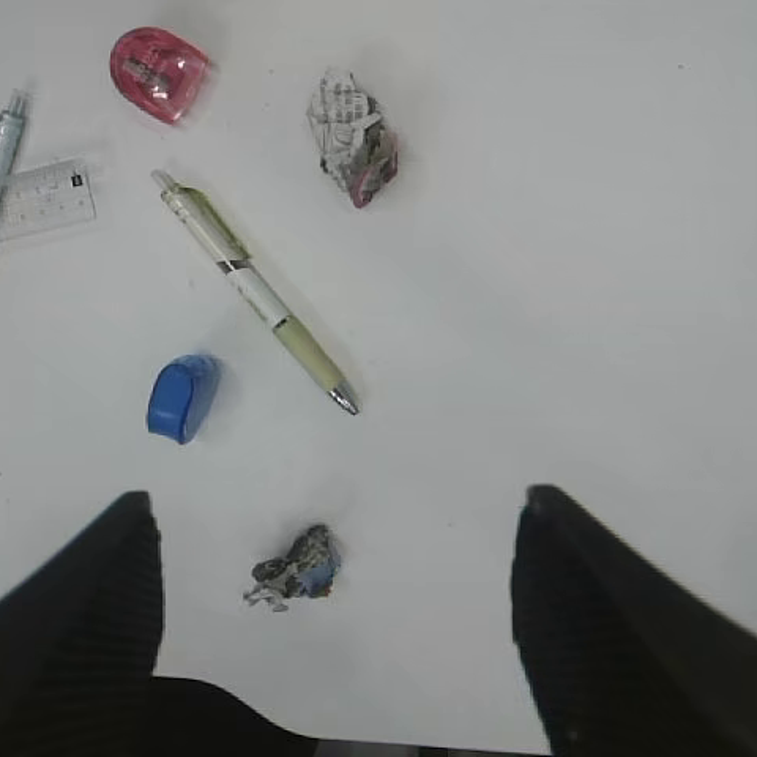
Input: On a round trip from its current spot to the blue sharpener and back, does the gripper's return leg head left in the camera view?
1: no
2: yes
Output: 1: no
Input: To bring the blue sharpener and the gripper together by moving only the gripper, which way should it go in the camera view: right or left?
1: left
2: right
Output: 1: left
